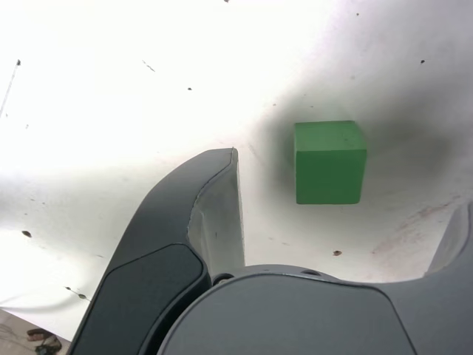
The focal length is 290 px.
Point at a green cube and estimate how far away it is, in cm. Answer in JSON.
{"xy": [329, 161], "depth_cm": 16.8}
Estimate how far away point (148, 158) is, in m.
0.23
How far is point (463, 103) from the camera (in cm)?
17.7
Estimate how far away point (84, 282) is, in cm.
36.1
